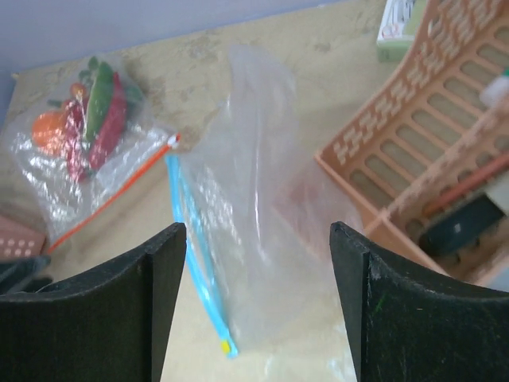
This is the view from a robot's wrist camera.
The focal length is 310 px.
Q: With x set to the red chili at (110, 133)'s center column, would img[:, x:] contain the teal zip strip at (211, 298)'s center? Answer in JSON.
A: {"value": "yes"}
Q: If this photo were rotated 90 degrees clockwise, would the red chili at (110, 133) be above or below the teal zip strip? Answer in JSON.
A: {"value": "above"}
Q: A curtain is raised over the photo from its bottom edge. Which of the teal zip strip or the red chili at (110, 133) gets covered first? Answer in JSON.
A: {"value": "the teal zip strip"}
